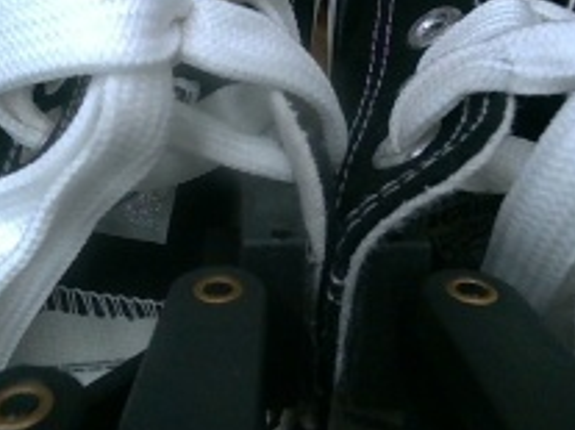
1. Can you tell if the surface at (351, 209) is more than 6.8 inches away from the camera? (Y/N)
N
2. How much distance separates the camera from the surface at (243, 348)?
2.5 inches
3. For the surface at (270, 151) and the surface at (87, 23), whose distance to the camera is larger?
The surface at (270, 151)
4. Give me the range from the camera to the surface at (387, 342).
3.2 inches
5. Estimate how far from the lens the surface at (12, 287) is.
3.2 inches
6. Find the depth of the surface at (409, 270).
3.3 inches
